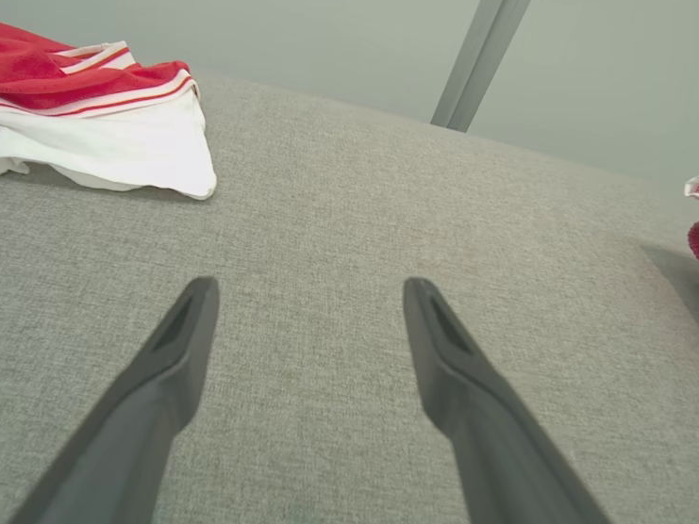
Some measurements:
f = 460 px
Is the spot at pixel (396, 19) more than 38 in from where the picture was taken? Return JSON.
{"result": false}
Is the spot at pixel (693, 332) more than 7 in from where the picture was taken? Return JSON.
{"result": true}
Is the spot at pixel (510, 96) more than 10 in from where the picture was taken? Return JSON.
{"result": true}
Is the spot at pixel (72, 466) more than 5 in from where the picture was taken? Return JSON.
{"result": false}
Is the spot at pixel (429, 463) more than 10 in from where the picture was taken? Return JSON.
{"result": false}
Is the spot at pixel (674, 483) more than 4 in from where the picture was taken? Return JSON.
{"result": true}
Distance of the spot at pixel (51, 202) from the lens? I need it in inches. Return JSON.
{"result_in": 8.0}
